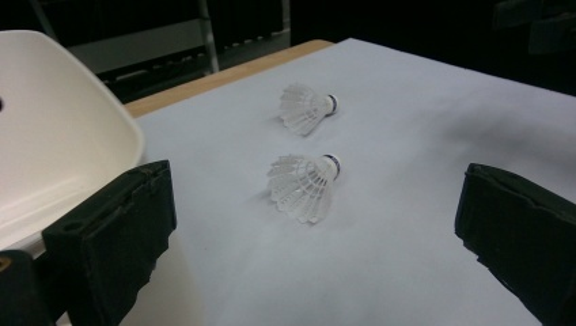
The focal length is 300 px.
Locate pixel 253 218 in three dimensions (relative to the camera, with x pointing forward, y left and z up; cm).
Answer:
(27.0, 3.2, -5.0)

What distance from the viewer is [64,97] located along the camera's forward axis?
254 mm

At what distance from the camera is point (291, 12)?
1527mm

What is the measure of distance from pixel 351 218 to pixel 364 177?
0.059 meters

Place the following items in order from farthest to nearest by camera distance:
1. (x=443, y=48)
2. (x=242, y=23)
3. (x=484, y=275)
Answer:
(x=242, y=23), (x=443, y=48), (x=484, y=275)

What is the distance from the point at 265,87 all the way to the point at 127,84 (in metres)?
1.894

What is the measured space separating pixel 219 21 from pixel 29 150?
2406mm

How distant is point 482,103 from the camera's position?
16.69 inches

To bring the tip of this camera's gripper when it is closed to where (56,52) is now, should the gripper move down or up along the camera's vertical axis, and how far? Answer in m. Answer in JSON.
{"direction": "up", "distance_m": 0.085}

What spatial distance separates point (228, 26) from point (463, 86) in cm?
235.8

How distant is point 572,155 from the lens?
1.082 ft

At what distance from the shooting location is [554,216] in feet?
0.201

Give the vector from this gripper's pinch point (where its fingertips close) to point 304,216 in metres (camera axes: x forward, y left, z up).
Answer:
(0.155, -0.006, -0.041)

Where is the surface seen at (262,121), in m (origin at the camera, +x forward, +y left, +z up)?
(0.399, 0.034, 0.057)

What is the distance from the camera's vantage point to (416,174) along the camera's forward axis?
0.312 m

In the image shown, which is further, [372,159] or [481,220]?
[372,159]

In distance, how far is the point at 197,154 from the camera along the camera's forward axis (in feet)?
1.137

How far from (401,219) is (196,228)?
18.4 cm

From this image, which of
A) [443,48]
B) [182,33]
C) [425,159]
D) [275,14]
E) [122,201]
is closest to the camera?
[122,201]

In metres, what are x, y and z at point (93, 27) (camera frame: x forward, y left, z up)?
(1.503, 1.004, 0.699)

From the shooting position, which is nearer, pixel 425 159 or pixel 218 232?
pixel 218 232

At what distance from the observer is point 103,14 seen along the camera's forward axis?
1513 mm

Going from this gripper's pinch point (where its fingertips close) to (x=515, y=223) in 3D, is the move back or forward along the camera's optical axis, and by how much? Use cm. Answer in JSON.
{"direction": "back", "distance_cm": 4.4}

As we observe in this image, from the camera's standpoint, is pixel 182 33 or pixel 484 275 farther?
pixel 182 33

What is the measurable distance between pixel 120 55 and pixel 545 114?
1.825m

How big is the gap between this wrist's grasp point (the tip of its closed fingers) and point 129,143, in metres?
0.077

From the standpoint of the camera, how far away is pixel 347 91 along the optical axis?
46.2 centimetres
